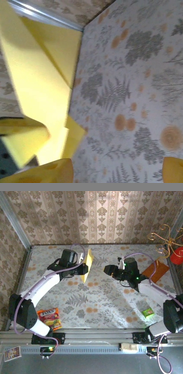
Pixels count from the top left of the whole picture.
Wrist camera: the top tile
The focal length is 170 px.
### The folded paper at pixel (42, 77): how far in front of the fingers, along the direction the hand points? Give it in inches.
Approx. 3.4 in.

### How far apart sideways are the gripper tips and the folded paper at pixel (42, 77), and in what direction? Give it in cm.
For the folded paper at pixel (42, 77): 7.2 cm to the left.

